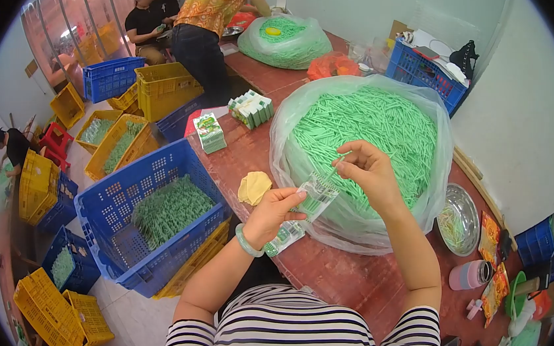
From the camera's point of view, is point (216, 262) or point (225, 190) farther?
point (225, 190)

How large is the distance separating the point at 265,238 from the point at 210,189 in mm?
622

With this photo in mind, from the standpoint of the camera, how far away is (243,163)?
0.593 meters

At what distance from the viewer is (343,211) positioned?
0.421 m

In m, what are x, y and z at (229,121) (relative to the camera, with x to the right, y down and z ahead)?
(-0.165, -0.181, 0.681)

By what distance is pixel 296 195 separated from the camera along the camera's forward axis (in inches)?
14.11

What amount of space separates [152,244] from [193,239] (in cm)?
25.9

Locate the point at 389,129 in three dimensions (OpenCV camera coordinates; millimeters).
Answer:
(320, -129, 506)

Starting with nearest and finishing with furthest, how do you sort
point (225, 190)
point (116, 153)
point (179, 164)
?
1. point (225, 190)
2. point (179, 164)
3. point (116, 153)

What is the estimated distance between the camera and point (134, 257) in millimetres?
658

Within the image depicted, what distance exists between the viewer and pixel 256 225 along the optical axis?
32.9cm

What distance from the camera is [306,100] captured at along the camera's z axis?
534 mm

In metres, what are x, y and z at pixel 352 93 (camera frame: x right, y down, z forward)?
(0.241, -0.260, 0.589)

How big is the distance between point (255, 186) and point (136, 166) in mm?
522

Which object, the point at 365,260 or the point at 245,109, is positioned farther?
the point at 245,109

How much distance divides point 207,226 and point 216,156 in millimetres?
246

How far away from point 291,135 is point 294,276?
353 mm

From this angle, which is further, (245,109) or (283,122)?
(245,109)

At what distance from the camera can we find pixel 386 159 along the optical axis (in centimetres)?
27.7

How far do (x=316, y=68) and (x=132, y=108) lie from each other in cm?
153.2

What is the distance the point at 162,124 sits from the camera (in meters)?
1.255

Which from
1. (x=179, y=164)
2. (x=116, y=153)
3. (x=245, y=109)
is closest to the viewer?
(x=245, y=109)

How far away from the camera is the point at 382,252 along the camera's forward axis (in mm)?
431
